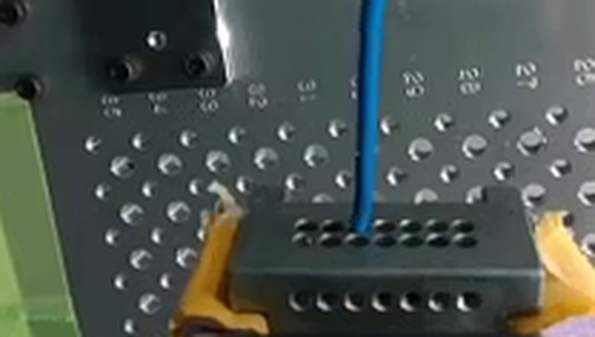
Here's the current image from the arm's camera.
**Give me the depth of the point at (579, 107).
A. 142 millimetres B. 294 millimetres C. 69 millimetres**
B. 294 millimetres

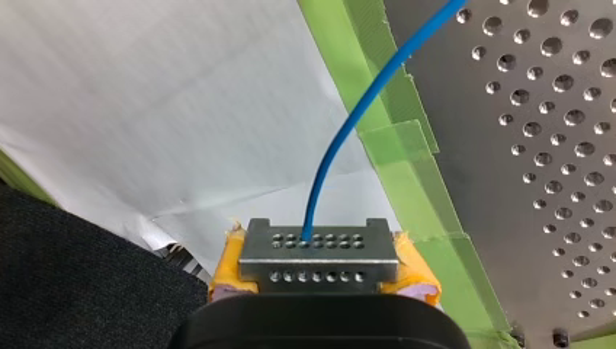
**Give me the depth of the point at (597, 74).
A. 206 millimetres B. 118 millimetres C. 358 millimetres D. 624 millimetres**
A. 206 millimetres

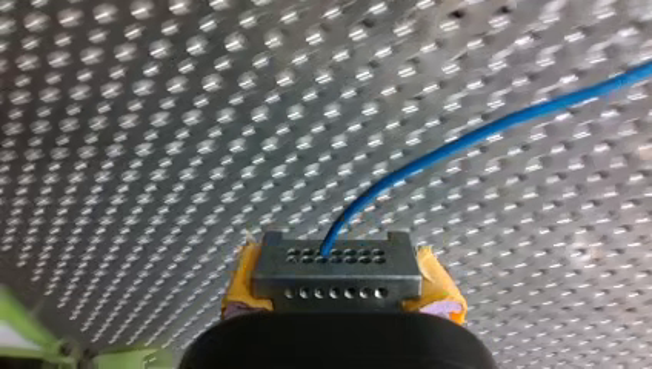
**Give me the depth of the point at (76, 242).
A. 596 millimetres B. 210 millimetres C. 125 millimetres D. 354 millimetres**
D. 354 millimetres

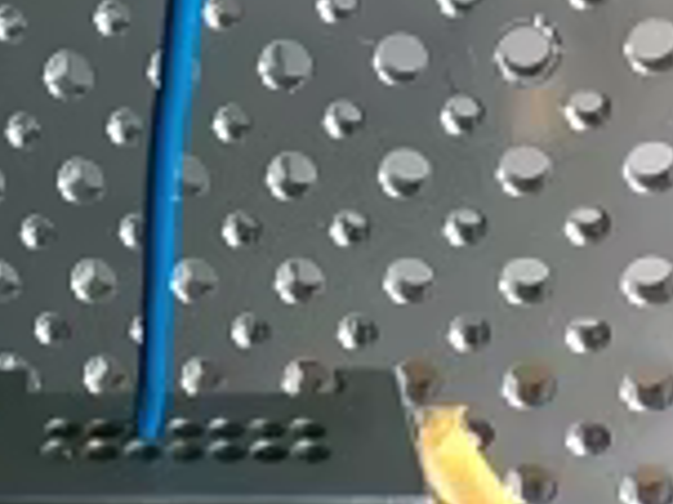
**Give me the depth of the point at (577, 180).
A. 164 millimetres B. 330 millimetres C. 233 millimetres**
C. 233 millimetres

